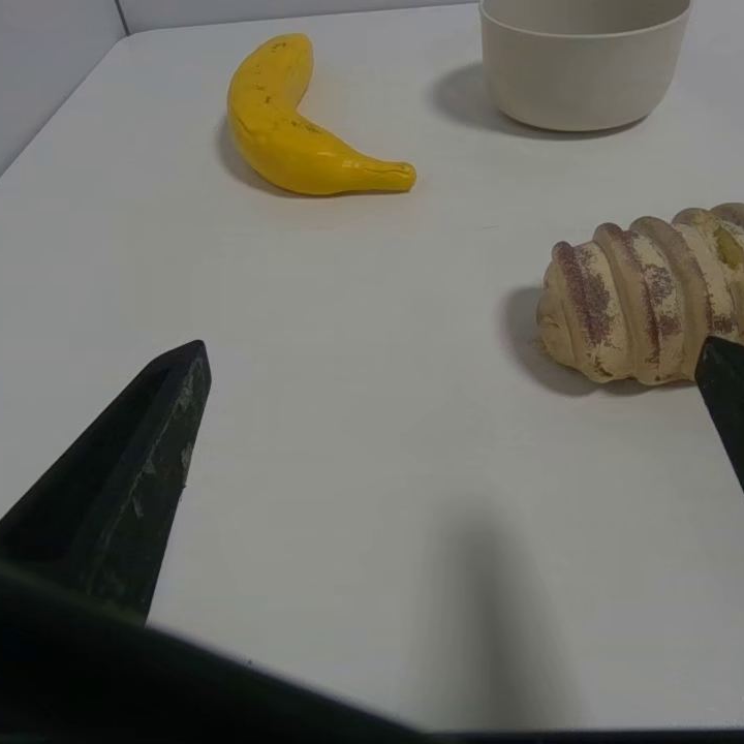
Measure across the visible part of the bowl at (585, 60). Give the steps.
Physical span ≈ 10.1 cm
Edges: (484, 66), (676, 66)
Span in the image = 676 - 484 = 192 px
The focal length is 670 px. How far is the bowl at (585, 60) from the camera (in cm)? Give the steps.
Distance = focal length × physical span / span in the image = 670 × 10.1 / 192 = 35.2 cm
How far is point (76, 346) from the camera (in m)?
0.28
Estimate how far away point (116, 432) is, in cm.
8.9
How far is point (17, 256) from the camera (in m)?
0.33
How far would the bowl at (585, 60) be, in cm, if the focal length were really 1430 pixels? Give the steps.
Distance = focal length × physical span / span in the image = 1430 × 10.1 / 192 = 75.2 cm
